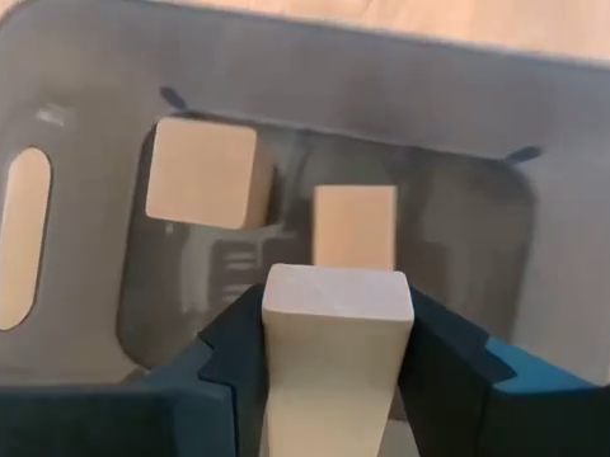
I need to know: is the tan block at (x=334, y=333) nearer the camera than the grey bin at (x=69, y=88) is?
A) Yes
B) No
A
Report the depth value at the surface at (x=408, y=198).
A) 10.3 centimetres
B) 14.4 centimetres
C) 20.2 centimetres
C
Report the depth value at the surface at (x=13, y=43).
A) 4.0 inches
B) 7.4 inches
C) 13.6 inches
B
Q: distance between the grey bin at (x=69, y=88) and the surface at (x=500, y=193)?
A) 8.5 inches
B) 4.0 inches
A
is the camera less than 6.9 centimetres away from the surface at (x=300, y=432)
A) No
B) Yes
A
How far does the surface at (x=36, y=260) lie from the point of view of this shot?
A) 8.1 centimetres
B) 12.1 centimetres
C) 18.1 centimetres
C
